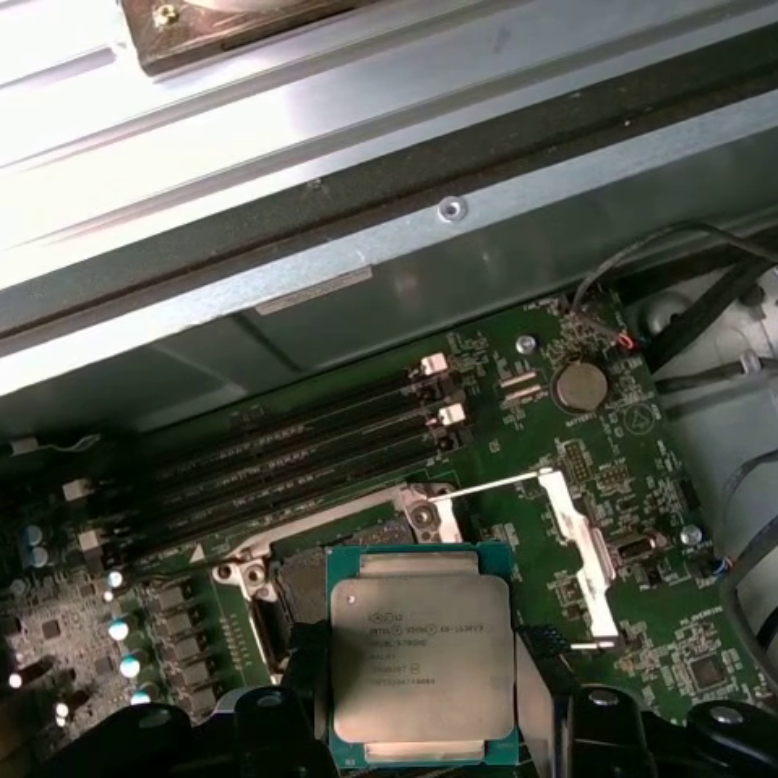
A grasp on the coin battery at (576, 384) requires a jaw opening of about 2.2cm.
In this image, the depth of the coin battery at (576, 384) is roughly 25.7cm.
